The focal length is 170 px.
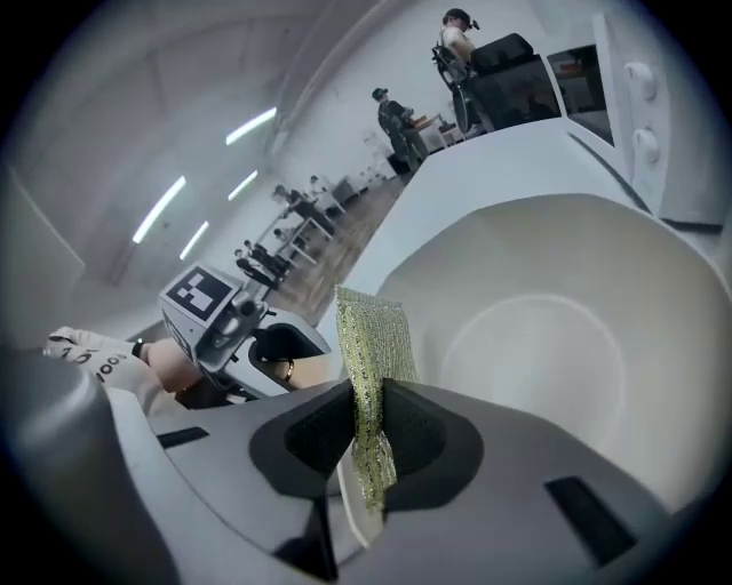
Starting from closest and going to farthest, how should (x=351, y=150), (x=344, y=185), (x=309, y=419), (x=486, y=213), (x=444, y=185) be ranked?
(x=309, y=419) < (x=486, y=213) < (x=444, y=185) < (x=351, y=150) < (x=344, y=185)

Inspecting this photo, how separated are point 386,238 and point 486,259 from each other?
328 millimetres

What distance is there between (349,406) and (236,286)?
0.20 m

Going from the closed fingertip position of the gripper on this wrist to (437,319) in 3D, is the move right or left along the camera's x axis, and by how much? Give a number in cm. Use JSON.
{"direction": "right", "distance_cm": 8.8}

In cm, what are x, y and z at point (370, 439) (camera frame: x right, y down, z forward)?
(-0.2, 9.0, 8.9)

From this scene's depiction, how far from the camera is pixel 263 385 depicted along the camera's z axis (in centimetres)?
15.3

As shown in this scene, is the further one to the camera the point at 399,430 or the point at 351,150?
the point at 351,150

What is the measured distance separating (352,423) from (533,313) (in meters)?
0.21

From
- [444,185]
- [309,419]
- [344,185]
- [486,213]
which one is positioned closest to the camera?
[309,419]

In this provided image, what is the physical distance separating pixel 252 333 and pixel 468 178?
57.5 cm

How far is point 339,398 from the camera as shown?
80mm

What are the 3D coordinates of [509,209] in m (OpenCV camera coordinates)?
(0.151, -0.094, 0.151)

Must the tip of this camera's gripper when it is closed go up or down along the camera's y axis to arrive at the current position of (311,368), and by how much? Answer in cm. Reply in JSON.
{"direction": "down", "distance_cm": 3.1}

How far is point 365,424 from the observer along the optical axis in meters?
0.09

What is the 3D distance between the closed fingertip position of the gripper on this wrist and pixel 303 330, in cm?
12.4

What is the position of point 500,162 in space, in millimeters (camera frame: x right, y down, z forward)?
(335, -346, 327)

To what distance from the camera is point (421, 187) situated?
20.74 inches

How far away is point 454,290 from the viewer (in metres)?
0.20

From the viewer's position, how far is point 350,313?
0.10 meters

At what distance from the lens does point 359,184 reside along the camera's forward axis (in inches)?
166.72

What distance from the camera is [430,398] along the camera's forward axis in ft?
0.24

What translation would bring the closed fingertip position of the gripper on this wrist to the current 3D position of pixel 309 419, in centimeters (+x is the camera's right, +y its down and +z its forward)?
(-2.0, 0.0, -4.4)

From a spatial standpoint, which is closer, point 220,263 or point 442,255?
point 442,255

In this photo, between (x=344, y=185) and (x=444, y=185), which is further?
(x=344, y=185)

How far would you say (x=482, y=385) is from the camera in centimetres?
15.2

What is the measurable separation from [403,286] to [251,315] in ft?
0.63

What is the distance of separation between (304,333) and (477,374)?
0.20 metres
